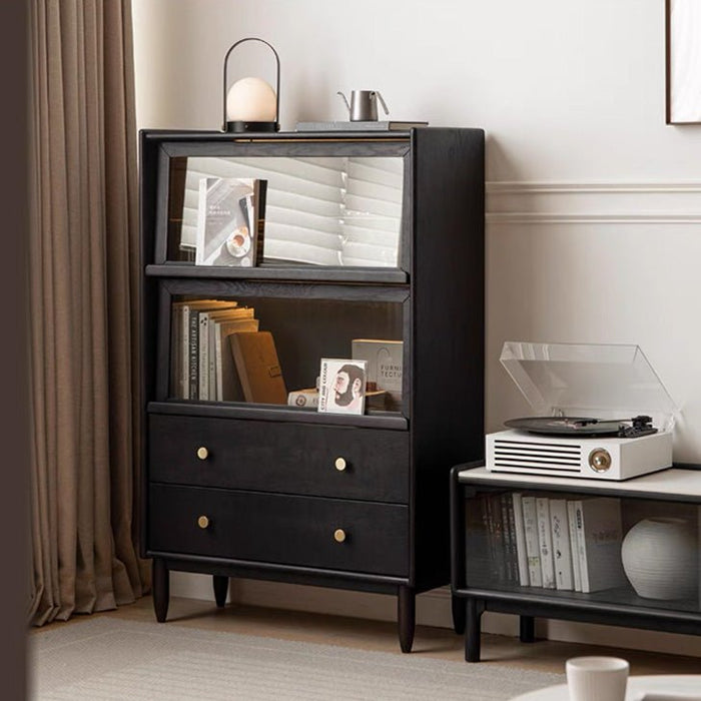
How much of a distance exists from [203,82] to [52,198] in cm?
77

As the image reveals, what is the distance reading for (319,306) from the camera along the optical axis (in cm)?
593

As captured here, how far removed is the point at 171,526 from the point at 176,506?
0.21 feet

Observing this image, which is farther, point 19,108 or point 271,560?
point 271,560

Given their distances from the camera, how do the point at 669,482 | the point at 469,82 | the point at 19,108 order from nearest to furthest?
the point at 19,108 → the point at 669,482 → the point at 469,82

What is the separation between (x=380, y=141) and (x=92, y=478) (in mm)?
1633

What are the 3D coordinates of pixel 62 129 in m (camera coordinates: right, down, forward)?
(-0.84, -0.64, 6.40)

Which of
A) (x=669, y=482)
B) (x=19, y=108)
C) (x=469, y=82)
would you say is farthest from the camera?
(x=469, y=82)

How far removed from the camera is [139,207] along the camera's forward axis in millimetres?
6292

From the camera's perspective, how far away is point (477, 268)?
607cm

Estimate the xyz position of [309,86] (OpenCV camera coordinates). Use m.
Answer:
(-0.12, -0.79, 6.61)

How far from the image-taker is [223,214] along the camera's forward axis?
606 cm

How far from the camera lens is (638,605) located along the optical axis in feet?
16.9

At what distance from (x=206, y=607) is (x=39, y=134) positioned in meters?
1.59

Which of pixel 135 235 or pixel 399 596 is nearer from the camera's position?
pixel 399 596

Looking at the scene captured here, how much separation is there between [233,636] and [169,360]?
810 mm

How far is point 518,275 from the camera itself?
20.0 feet

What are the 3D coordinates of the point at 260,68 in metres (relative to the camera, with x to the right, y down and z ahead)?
(-0.28, -0.87, 6.77)

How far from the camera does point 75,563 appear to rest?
6563 mm

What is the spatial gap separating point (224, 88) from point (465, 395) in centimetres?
132

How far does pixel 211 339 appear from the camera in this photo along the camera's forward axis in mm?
6188

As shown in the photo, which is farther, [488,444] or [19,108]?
[488,444]

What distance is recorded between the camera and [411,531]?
18.5ft
